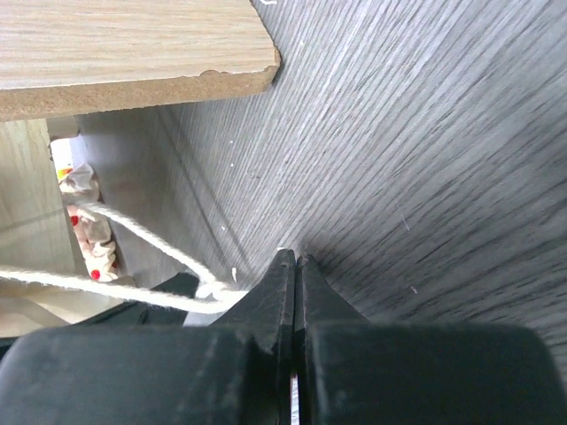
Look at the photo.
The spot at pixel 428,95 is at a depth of 0.09 metres.
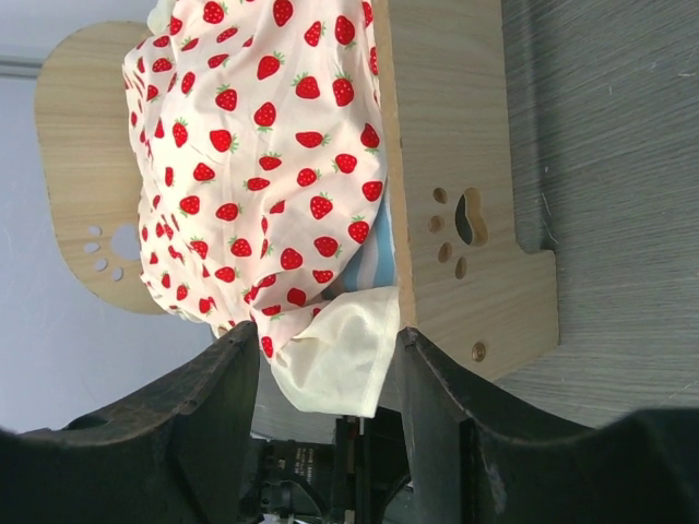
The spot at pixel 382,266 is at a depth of 0.35 metres.
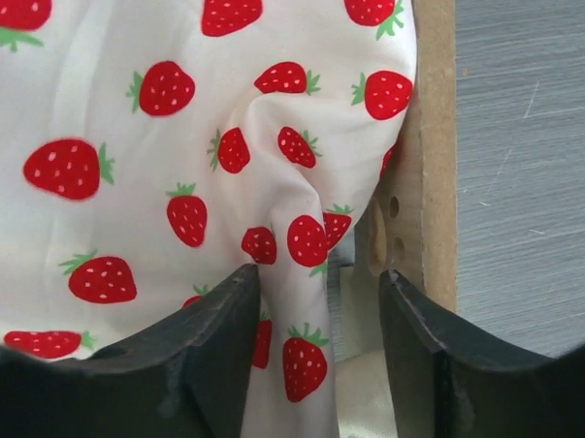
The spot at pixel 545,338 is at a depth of 0.30 metres.
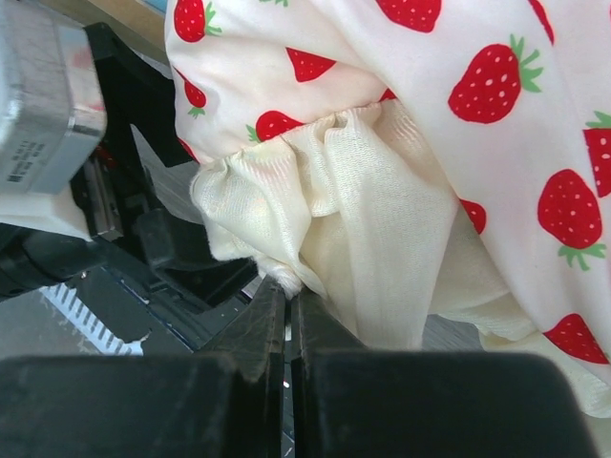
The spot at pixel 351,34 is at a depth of 0.10 metres.
